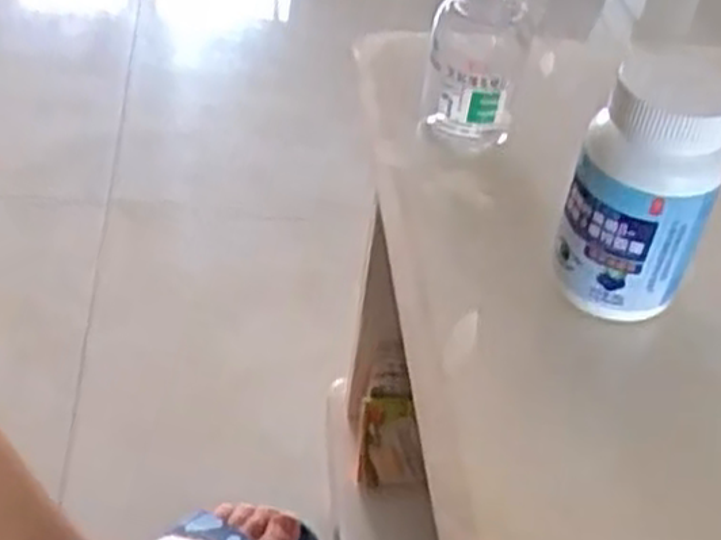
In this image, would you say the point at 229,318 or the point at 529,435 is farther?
the point at 229,318

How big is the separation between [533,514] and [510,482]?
1.8 centimetres

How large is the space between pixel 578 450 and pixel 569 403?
23 mm

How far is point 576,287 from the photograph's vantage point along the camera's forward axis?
1.474 ft

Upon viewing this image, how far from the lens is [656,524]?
1.295ft

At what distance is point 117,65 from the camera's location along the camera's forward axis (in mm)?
1289

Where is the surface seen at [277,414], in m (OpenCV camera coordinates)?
(-0.072, 0.124, 0.876)

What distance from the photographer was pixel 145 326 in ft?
3.222

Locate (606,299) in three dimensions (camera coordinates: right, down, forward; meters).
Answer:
(0.109, 0.013, 0.448)

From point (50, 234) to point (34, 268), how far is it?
5.0 centimetres

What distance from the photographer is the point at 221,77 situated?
4.954ft

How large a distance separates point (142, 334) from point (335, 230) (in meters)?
0.255

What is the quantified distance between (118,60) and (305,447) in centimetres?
66.1

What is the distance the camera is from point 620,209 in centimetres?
41.5

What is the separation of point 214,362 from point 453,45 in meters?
0.482

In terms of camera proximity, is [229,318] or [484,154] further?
[229,318]

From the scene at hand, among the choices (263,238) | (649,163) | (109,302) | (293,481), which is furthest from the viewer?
(263,238)

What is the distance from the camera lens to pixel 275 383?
2.893ft

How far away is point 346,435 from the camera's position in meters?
0.847

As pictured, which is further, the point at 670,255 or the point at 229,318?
the point at 229,318

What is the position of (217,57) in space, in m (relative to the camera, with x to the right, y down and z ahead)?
(-0.214, -0.318, 1.507)

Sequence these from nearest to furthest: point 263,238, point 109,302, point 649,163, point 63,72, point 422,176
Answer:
1. point 649,163
2. point 422,176
3. point 109,302
4. point 263,238
5. point 63,72

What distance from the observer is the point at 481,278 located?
48.3cm
